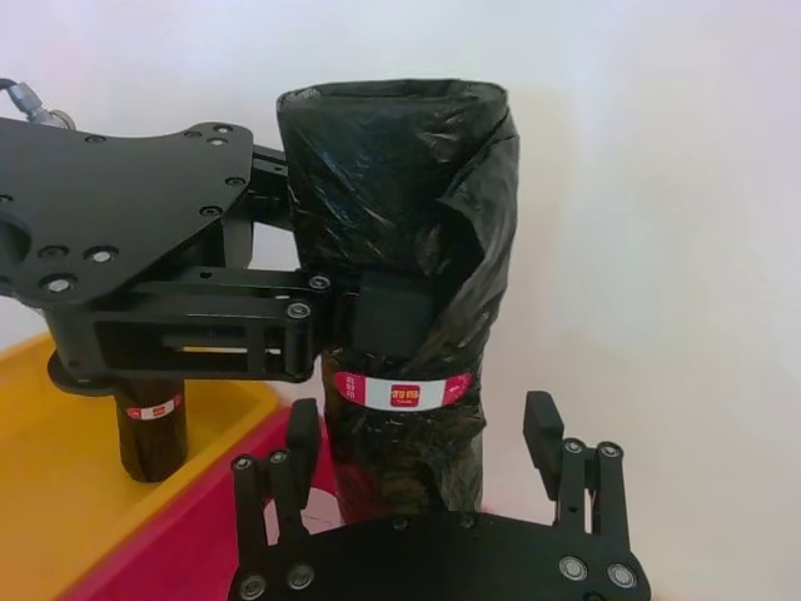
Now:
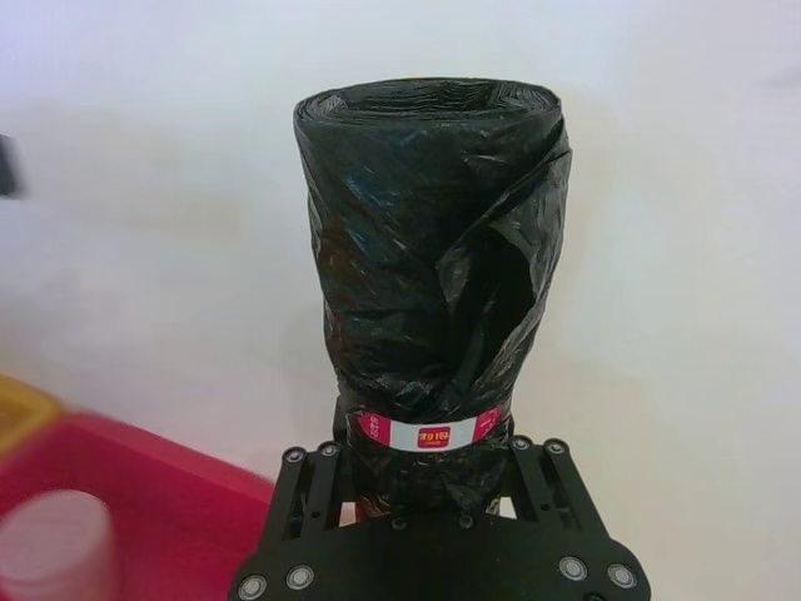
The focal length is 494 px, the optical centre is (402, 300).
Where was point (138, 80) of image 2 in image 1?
hidden
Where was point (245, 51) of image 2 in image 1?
[624, 104]
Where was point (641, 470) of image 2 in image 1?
out of view
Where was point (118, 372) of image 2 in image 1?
hidden
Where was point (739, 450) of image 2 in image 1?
out of view
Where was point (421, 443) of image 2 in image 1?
moved
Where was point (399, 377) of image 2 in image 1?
on the gripper
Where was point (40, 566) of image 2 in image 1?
hidden
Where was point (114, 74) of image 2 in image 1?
hidden
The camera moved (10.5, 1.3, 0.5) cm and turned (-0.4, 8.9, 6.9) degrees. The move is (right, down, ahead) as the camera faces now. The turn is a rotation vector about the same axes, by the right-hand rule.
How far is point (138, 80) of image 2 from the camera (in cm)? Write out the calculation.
Match in image 1: hidden, so can't triangulate
Depth by eye ≈ 21.2 cm
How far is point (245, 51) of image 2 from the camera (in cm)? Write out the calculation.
Match in image 1: (624, 104)
Lens distortion: small
With the camera's turn undone = (624, 104) rotated by (0.4, -8.9, -6.9) degrees = (514, 91)
Parallax in x = 514 - 245 = 269 px
Pixels from centre = 514 - 402 = 112 px
Depth = (focal length × move right - pixels from centre × move ahead) / parallax = (494 × 10.5 - 112 × 0.5) / 269 = (5187 - 56) / 269 = 5131 / 269 = 19.1 cm
